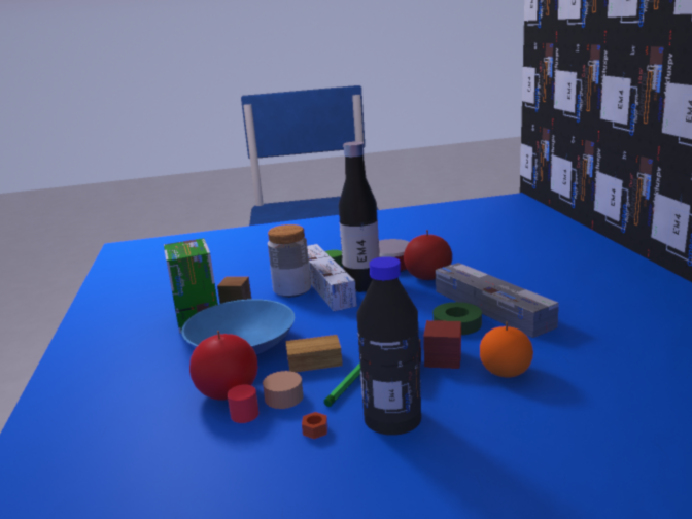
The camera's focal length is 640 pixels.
Of the pair the cap at (282, 389) and the bottle at (357, 218), the one farther out is the bottle.
The camera sees the box at (498, 299) at a depth of 86.8 cm.
The depth of the pencil at (342, 386) is 73.4 cm.
By my estimate, the spot at pixel (417, 358) is 64.6 cm from the camera.
The straight-line distance between the box at (498, 299) and the pencil at (342, 386) is 26.8 cm.
